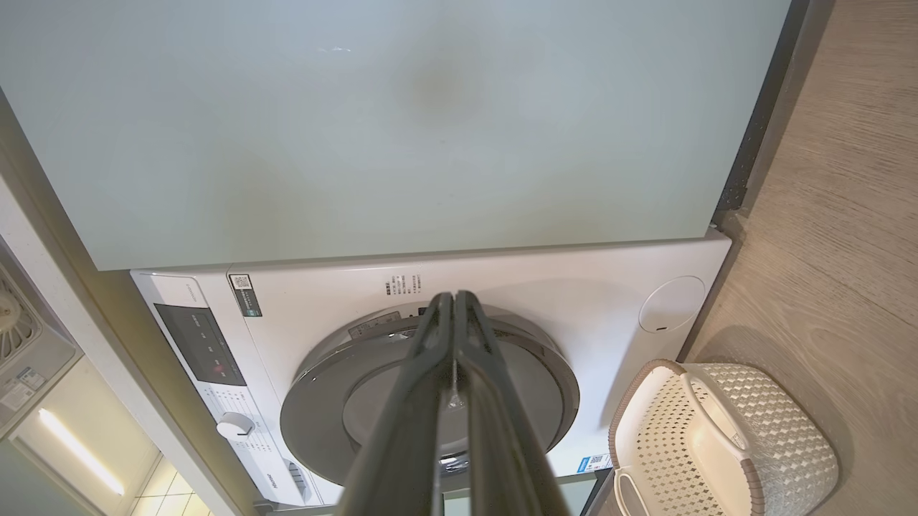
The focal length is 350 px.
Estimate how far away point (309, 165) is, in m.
0.36
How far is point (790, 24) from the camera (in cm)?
35.7
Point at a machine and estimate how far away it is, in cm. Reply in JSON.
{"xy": [559, 287], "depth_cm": 48.0}
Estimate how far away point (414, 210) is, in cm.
39.9
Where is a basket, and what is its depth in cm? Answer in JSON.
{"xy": [774, 431], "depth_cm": 37.7}
